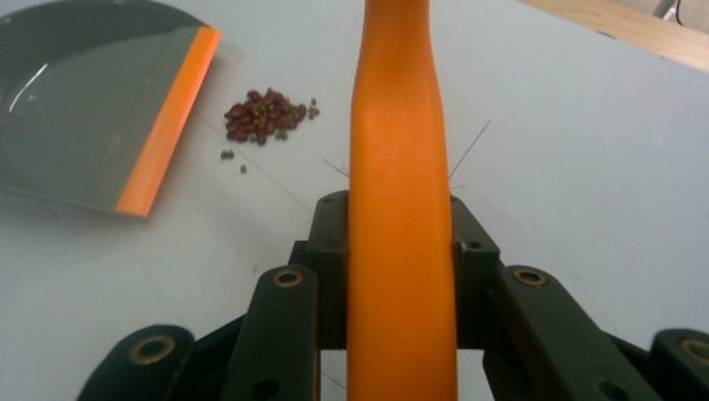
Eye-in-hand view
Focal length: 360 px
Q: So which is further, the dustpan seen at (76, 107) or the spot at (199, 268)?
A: The dustpan seen at (76, 107)
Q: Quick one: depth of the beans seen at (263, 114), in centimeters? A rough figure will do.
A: Approx. 27 centimeters
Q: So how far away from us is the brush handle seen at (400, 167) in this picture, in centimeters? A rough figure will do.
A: Approx. 8 centimeters
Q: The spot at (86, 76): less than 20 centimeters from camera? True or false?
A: False
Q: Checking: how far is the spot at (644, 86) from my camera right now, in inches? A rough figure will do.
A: Approx. 11 inches
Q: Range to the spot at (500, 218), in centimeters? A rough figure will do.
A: Approx. 22 centimeters
